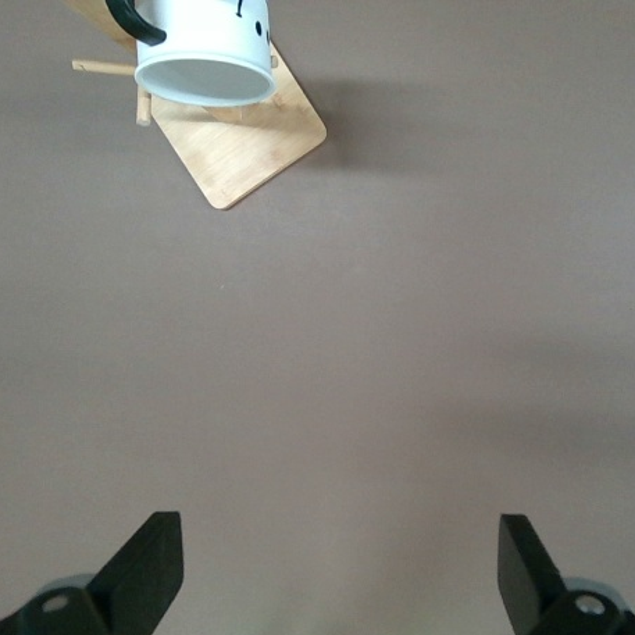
Query: To remove the white smiley cup @ column 204, row 49 from the shot by discarding one half, right or left, which half goes?
Result: left
Query: If the gripper pulled the white smiley cup @ column 204, row 49 sideways toward itself, which way would the white smiley cup @ column 204, row 49 slide, right or left, from the camera's view?
Result: right
Query: If arms enter from the left and right edges of the photo and the nearer arm always does the grasp, should the right arm take the black handle @ column 142, row 35?
Result: no
